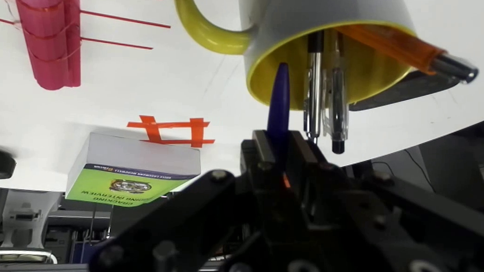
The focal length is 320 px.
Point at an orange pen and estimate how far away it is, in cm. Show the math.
Position in the image: (392, 42)
Edge pixels: (402, 61), (413, 36)
Span in the image = √((413 − 402)² + (61 − 36)²) = 27 px
True span ≈ 1.0 cm
Depth = focal length × true span / span in the image = 320 × 1.0 / 27 = 11.9 cm
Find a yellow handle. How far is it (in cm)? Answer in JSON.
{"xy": [226, 42], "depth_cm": 15.3}
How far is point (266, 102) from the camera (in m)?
0.186
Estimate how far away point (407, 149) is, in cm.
219.8
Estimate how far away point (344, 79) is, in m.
0.168
